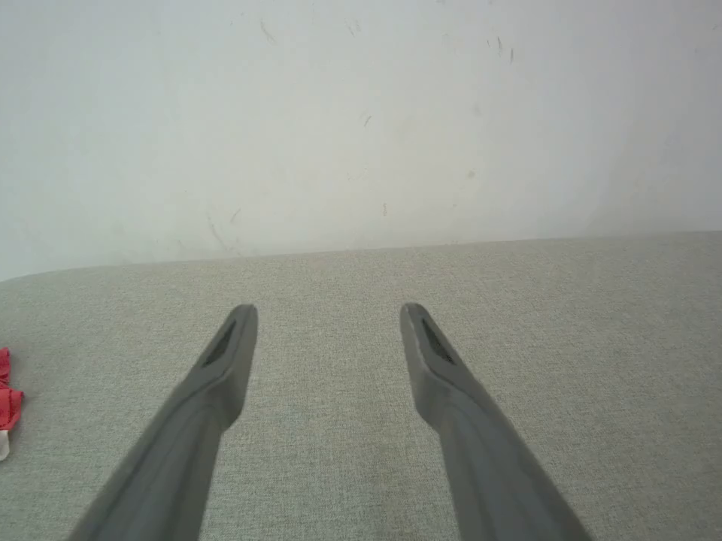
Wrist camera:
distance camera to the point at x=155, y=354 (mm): 288
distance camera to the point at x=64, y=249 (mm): 563
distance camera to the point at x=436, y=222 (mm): 594
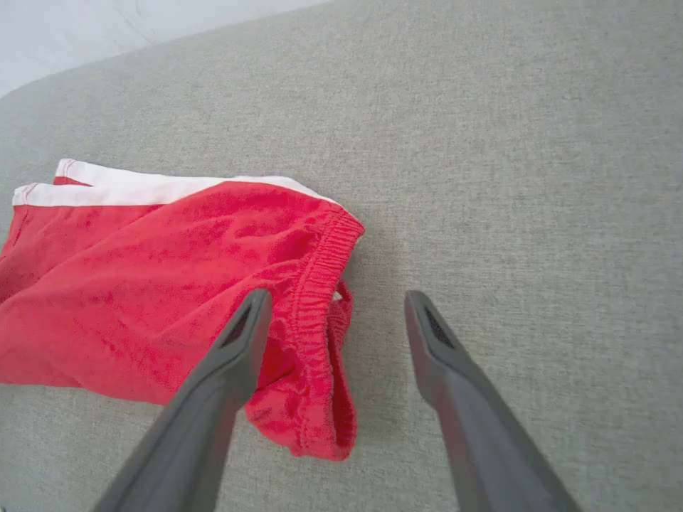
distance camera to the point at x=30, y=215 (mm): 287
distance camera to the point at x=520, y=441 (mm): 60
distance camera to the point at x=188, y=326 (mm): 168
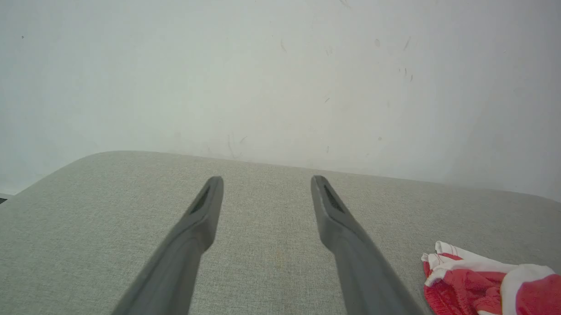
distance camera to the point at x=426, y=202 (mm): 380
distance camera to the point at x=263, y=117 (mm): 579
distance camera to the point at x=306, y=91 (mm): 545
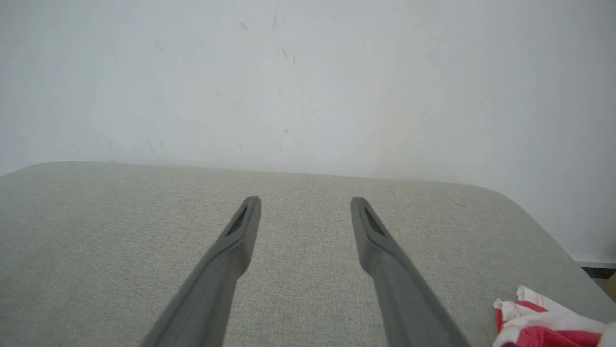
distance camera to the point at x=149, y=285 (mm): 232
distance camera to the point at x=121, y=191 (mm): 389
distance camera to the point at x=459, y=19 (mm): 394
